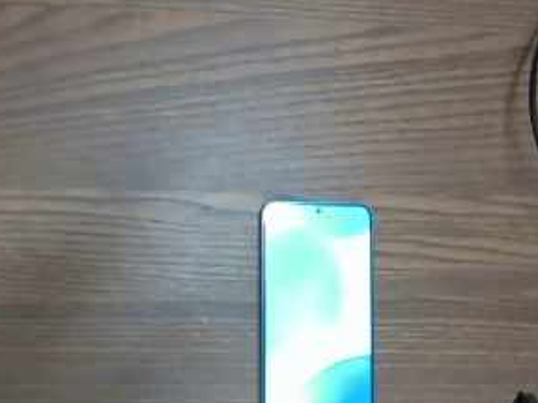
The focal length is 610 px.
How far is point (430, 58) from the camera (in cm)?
42.8
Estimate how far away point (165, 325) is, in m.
0.393
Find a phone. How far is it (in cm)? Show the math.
Location: (314, 321)
Edge pixels: (262, 323), (373, 321)
Apparent size = √((373 - 262)² + (323 - 321)²) = 111 px
Physical size ≈ 7.4 cm
Distance from the camera = focal length × physical size / apparent size = 610 × 7.4 / 111 = 40.7 cm
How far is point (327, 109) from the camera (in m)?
0.415
